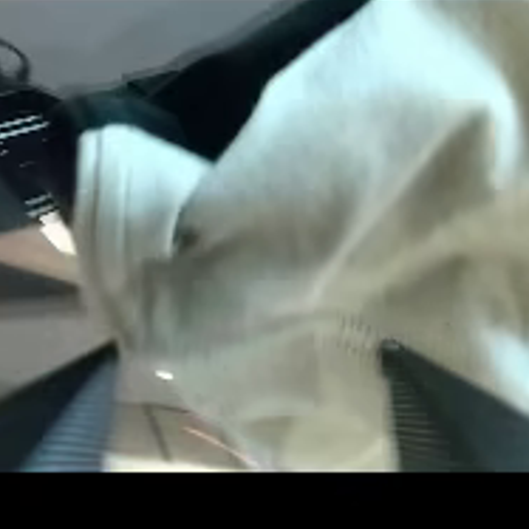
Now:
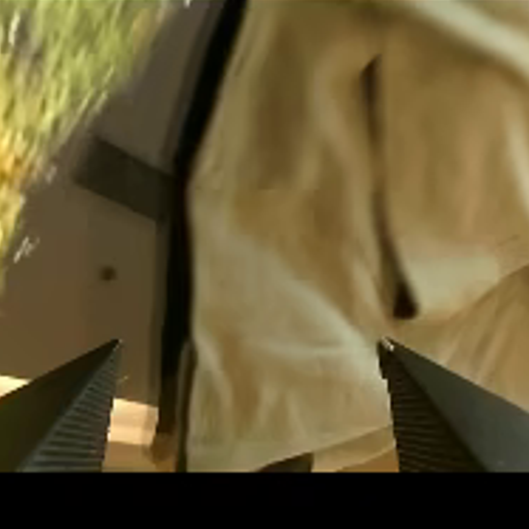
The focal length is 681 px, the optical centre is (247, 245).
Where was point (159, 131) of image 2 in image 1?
out of view
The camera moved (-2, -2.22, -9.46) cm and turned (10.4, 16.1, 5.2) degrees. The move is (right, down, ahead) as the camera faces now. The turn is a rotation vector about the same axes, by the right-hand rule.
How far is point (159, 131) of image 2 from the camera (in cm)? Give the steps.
Match in image 1: out of view, so can't triangulate
Depth by eye ≈ 24.2 cm
